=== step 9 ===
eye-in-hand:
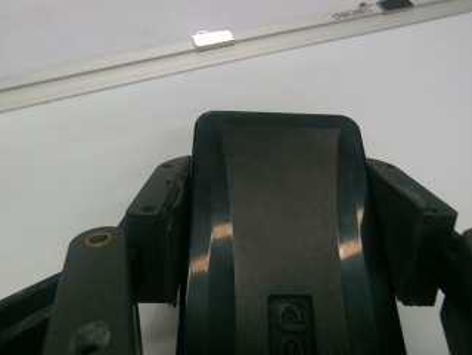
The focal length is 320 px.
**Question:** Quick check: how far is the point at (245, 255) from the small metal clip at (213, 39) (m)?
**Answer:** Around 0.113m.

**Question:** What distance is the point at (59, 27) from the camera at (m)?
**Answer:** Roughly 0.169m.

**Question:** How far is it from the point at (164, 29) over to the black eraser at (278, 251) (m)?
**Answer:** About 0.145m apart.

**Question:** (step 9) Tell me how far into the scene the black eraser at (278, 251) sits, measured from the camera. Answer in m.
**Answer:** 0.073m from the camera.

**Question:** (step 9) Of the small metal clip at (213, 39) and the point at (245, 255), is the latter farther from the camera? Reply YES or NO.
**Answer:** NO

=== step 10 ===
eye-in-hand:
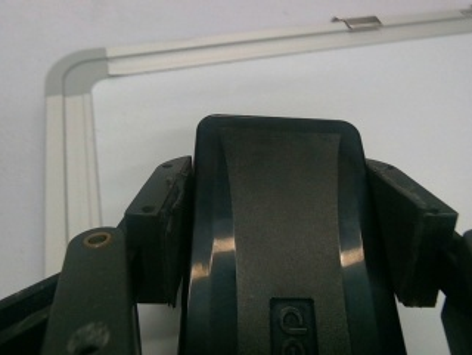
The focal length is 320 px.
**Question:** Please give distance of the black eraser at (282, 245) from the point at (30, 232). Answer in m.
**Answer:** It comes to 0.093m.

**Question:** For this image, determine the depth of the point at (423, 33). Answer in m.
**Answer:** I'd estimate 0.170m.

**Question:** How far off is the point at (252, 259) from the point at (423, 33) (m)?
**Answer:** 0.168m or so.

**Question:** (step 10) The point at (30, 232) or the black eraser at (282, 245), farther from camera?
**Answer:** Probably the point at (30, 232).

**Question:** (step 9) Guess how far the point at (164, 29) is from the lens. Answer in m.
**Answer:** That's 0.171m.

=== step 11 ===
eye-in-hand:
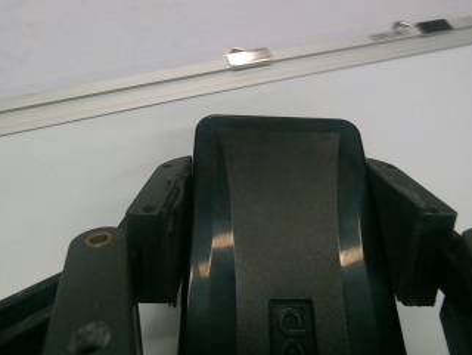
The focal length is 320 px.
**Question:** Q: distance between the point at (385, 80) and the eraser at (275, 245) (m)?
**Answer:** About 0.118m apart.

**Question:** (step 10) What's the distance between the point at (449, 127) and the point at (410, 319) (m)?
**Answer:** 0.095m or so.

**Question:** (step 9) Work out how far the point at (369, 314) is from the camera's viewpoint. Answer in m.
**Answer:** Estimated at 0.067m.

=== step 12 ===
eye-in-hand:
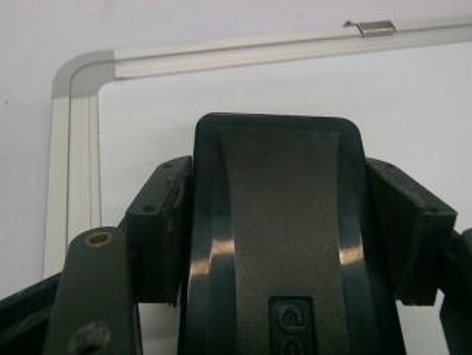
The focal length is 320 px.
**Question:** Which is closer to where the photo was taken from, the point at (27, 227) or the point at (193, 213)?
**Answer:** That would be the point at (193, 213).

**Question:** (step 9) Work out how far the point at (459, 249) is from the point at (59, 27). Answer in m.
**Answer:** The distance is about 0.198m.

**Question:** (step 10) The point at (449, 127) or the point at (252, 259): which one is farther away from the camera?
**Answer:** The point at (449, 127) is farther.

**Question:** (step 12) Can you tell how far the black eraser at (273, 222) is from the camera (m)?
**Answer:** The depth is 0.078m.

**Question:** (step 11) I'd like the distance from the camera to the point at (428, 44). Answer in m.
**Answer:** I'd say 0.165m.

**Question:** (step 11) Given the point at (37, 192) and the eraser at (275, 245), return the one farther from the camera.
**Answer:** The point at (37, 192) is further away.

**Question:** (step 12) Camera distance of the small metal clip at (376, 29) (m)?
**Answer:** 0.159m, roughly.

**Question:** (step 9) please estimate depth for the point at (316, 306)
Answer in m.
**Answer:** 0.067m from the camera.

